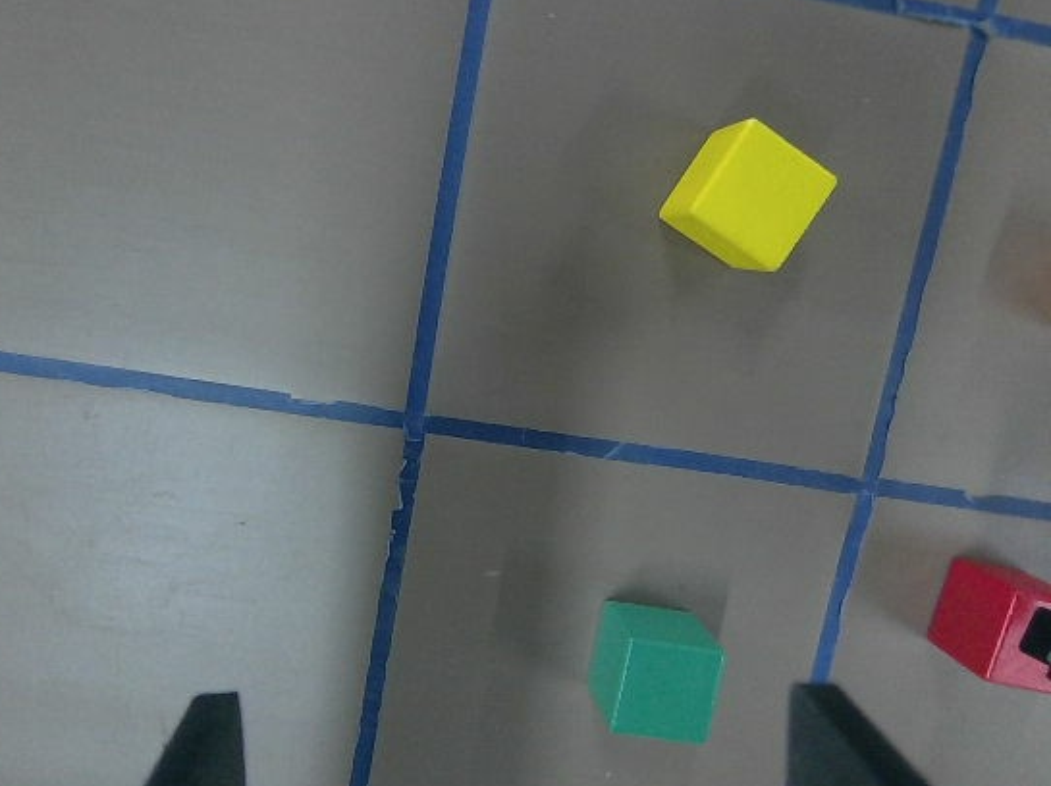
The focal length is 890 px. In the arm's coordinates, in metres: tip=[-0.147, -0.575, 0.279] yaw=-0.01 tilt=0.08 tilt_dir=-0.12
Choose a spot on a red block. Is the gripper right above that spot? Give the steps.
Red block: at (994, 613)
Spot straight below the gripper: (422, 431)
Offset right in the picture ≈ 0.282 m
Offset up in the picture ≈ -0.094 m
Picture right, in the arm's axes = (cos(yaw), sin(yaw)) = (cos(-0.01), sin(-0.01)) = (1.000, -0.010)
Picture up, in the arm's axes = (-sin(yaw), cos(yaw)) = (0.010, 1.000)
Move = offset right × picture right + offset up × picture up = 0.282 × (1.000, -0.010) + (-0.094) × (0.010, 1.000) = (0.281, -0.097) m
Goal = tip + move = (-0.147, -0.575) + (0.281, -0.097) = (0.134, -0.672) m
Distance to move = √(0.281² + (-0.097)²) = 0.297 m
Lined up (within 0.02 m)? 0.297 ≥ 0.02, so no
